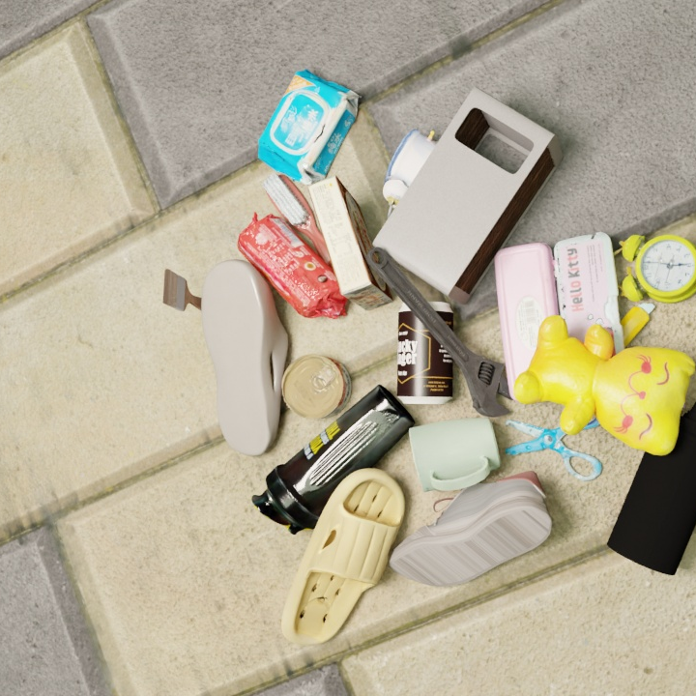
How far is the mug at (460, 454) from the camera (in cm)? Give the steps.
Edge pixels: (413, 463), (498, 445)
Physical size: about 10.7 cm
Apparent size = sqrt((498 - 413)^2 + (463 - 445)^2) = 87 px
Focal length: about 890 px
Depth = focal length * physical size / apparent size = 890 * 10.7 / 87 = 109.5 cm
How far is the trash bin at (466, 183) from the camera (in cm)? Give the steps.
Edge pixels: (523, 114), (417, 276)
Physical size: about 24.3 cm
Apparent size = sqrt((523 - 417)^2 + (276 - 114)^2) = 194 px
Depth = focal length * physical size / apparent size = 890 * 24.3 / 194 = 111.5 cm
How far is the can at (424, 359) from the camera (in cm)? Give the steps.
Edge pixels: (433, 301), (432, 404)
Physical size: about 13.2 cm
Apparent size = sqrt((433 - 432)^2 + (404 - 301)^2) = 103 px
Depth = focal length * physical size / apparent size = 890 * 13.2 / 103 = 114.1 cm
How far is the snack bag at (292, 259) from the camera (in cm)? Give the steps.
Edge pixels: (252, 219), (345, 314)
Physical size: about 17.8 cm
Apparent size = sqrt((345 - 252)^2 + (314 - 219)^2) = 133 px
Depth = focal length * physical size / apparent size = 890 * 17.8 / 133 = 119.1 cm
